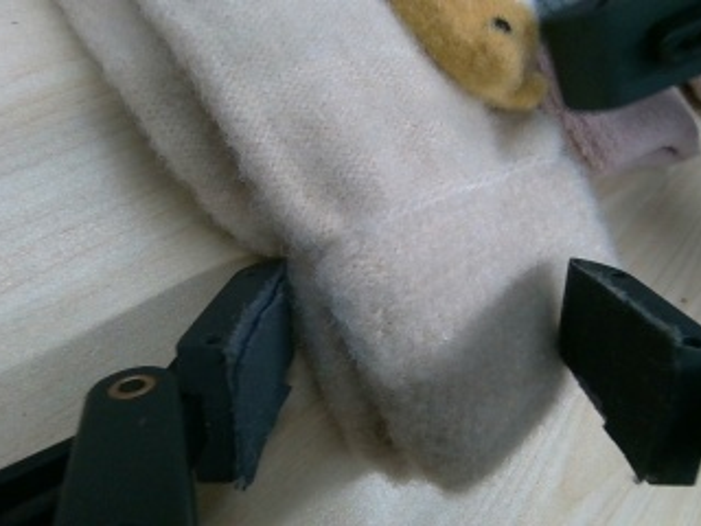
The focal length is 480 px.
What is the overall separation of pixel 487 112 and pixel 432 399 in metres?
0.070

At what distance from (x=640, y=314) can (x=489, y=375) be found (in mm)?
36

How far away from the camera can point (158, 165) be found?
0.111 meters

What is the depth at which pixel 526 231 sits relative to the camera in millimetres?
96

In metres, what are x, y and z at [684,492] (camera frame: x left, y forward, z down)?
(-0.108, 0.144, 0.074)

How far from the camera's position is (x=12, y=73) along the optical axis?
10.5cm

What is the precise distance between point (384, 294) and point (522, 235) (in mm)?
31

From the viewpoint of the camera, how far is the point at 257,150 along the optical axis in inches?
3.72

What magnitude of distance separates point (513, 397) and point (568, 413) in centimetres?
4.7

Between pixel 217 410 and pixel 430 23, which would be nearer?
pixel 217 410

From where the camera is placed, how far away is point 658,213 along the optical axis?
187 millimetres

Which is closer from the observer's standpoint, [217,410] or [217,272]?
[217,410]

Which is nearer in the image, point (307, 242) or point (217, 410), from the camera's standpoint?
point (217, 410)

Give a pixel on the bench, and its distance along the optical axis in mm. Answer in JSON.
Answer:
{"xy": [42, 220], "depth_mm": 98}

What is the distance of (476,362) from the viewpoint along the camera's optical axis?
9.8cm

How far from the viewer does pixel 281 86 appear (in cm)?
9.6

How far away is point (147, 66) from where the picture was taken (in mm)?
107

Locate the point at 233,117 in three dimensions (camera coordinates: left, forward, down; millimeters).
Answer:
(23, 94, -28)
